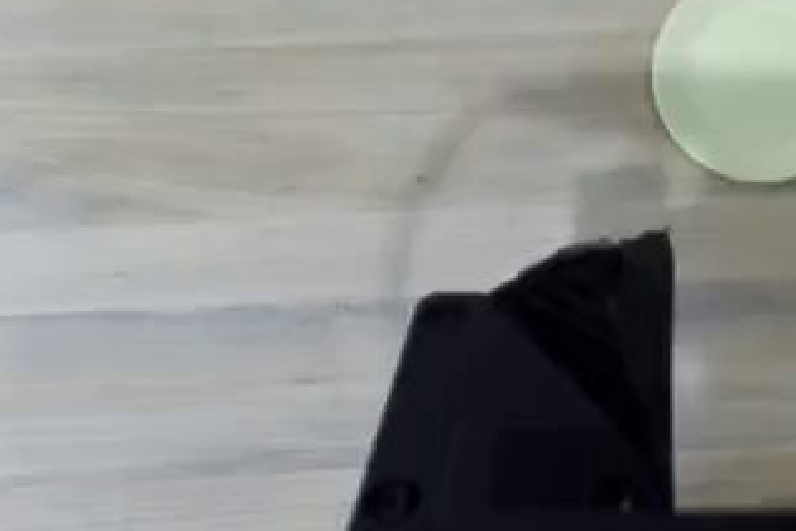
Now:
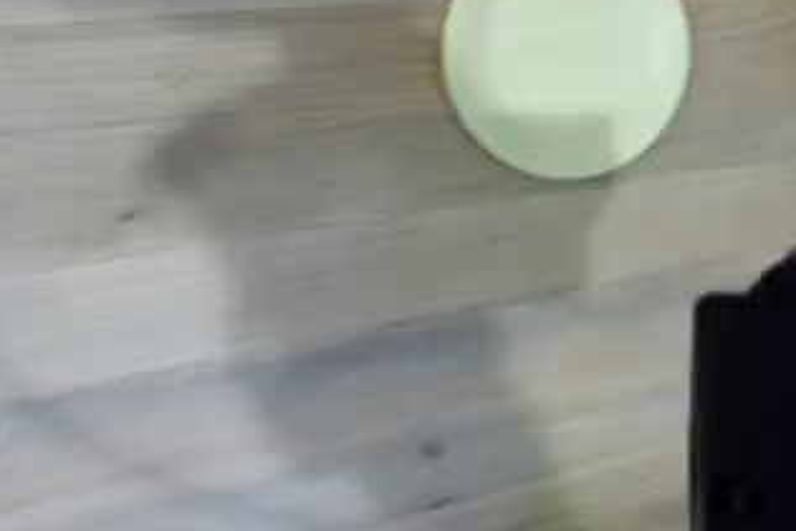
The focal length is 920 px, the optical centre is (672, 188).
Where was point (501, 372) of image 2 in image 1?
[686, 348]
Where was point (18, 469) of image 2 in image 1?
[331, 358]
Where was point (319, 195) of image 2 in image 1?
[551, 179]
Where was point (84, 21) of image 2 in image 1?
[406, 40]
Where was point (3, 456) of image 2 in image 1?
[323, 347]
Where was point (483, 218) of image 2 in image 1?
[680, 212]
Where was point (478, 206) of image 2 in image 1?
[676, 200]
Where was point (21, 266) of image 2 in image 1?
[349, 211]
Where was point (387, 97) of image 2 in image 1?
[609, 105]
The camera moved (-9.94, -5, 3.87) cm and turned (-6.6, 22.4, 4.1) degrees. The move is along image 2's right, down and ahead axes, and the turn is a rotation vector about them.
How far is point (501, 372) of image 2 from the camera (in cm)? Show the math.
Match in image 1: (686, 348)
Lens distortion: small
Without the rotation = (686, 348) rotated by (6.6, -22.4, -4.1) degrees = (320, 259)
Parallax in x = 320 - 501 = -181 px
Pixels from centre = 320 - 672 = -352 px
Depth = (focal length · move right - pixels from centre · move ahead) / parallax = (920 · (-9.94) - (-352) · 3.87) / (-181) = (-9144.8 - (-1362.24)) / (-181) = -7782.56 / (-181) = 43.0 cm
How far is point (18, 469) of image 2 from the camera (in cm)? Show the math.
Match in image 1: (331, 358)
Lens distortion: small
Without the rotation = (331, 358) rotated by (6.6, -22.4, -4.1) degrees = (-150, 324)
Parallax in x = -150 - 18 = -168 px
Pixels from centre = -150 - 672 = -822 px
Depth = (focal length · move right - pixels from centre · move ahead) / parallax = (920 · (-9.94) - (-822) · 3.87) / (-168) = (-9144.8 - (-3181.14)) / (-168) = -5963.66 / (-168) = 35.5 cm
